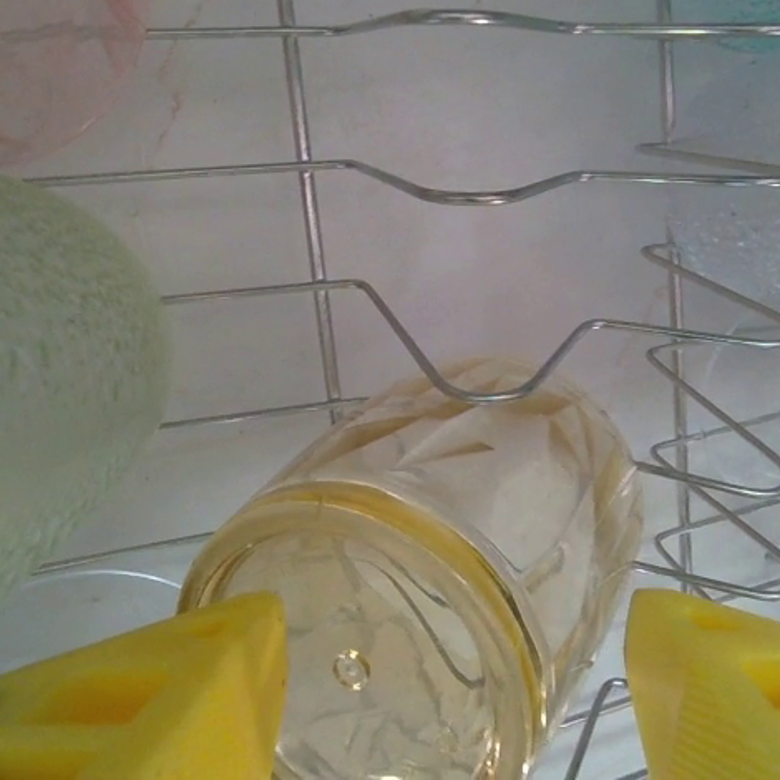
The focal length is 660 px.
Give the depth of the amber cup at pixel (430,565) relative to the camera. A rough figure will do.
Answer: approx. 10 centimeters
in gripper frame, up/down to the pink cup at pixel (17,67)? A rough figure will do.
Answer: 7 centimeters up
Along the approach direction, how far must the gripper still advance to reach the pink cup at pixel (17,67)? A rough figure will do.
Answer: approx. 11 centimeters
